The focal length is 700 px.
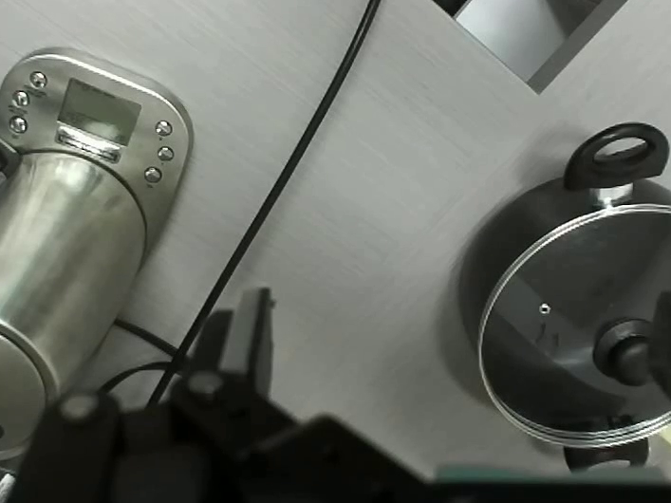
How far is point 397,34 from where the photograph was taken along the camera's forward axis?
61.1cm

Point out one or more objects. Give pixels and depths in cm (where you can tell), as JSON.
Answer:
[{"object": "lid", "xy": [603, 295], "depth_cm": 62.4}, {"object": "pot", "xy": [512, 228], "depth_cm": 64.1}, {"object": "black cord", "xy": [288, 166]}]

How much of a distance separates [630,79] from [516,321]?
0.25m

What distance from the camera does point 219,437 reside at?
0.340ft

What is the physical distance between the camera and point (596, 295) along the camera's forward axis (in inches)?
24.58

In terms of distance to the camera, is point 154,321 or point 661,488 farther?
point 154,321

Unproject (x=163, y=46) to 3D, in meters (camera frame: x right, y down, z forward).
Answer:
(-0.149, -0.178, 0.598)

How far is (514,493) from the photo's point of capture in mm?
97

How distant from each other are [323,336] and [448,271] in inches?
6.01

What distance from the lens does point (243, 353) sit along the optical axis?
0.419 feet

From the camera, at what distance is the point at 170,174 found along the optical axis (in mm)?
635

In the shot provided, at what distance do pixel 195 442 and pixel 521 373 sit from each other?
595mm

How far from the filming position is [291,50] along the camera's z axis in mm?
608

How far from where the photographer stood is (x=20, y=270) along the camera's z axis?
47.7 cm

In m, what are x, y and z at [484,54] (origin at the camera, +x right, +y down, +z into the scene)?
(0.134, -0.177, 0.624)

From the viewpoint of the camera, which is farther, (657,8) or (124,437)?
(657,8)
